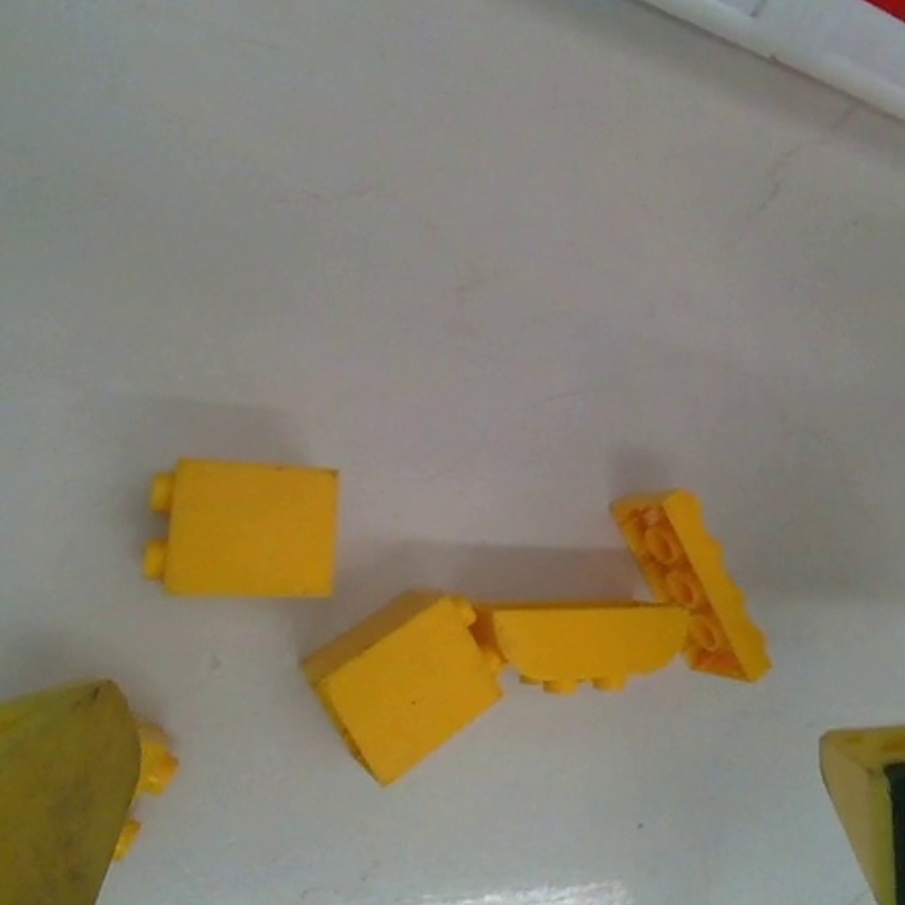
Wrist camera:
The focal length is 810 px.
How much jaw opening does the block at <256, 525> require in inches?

1.5 inches

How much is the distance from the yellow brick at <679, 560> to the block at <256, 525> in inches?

5.2 inches

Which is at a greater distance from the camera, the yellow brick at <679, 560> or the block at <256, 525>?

the yellow brick

